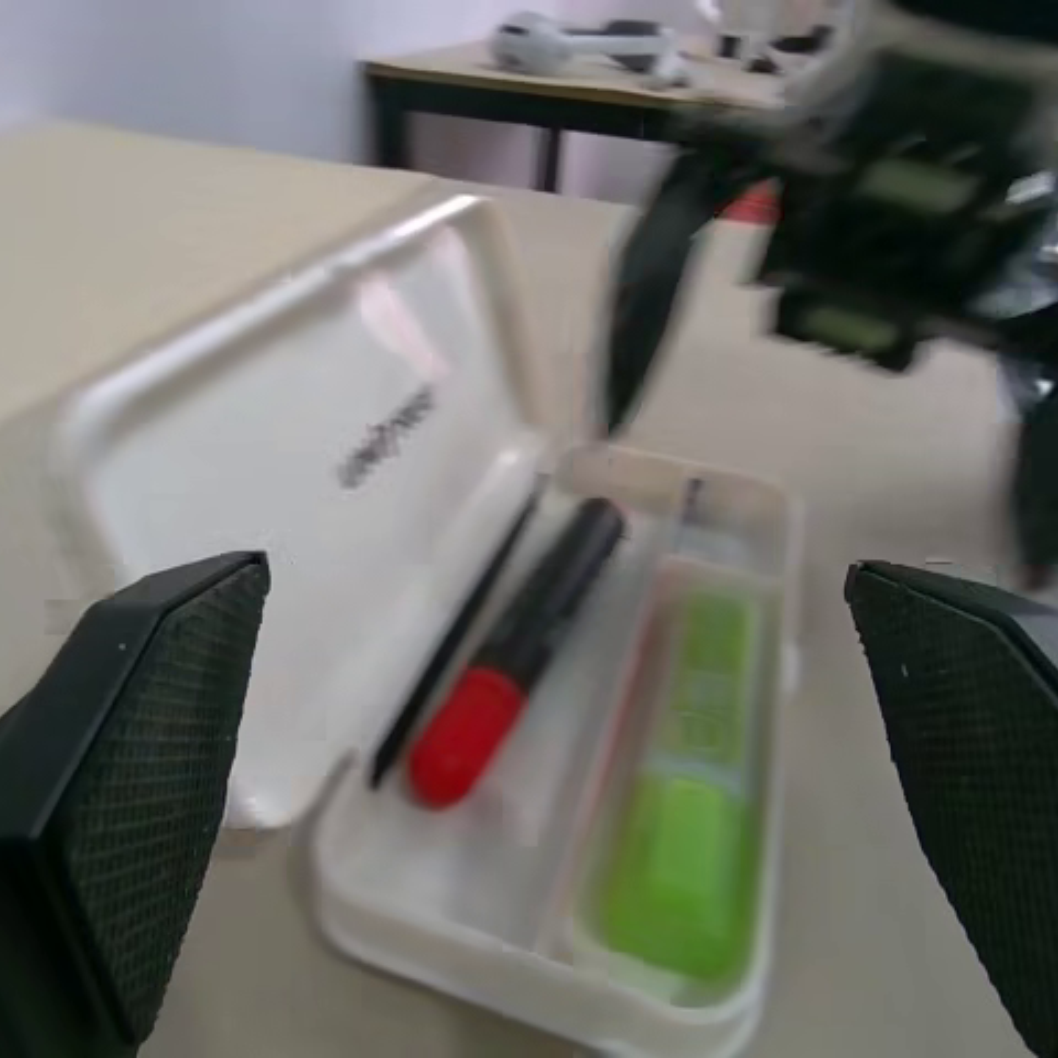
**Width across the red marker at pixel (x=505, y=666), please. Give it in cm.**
1.8 cm.

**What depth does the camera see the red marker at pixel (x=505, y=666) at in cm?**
22.3 cm.

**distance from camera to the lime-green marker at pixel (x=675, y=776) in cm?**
20.3 cm.

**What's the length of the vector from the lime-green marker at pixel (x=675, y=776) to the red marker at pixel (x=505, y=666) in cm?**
5.0 cm.

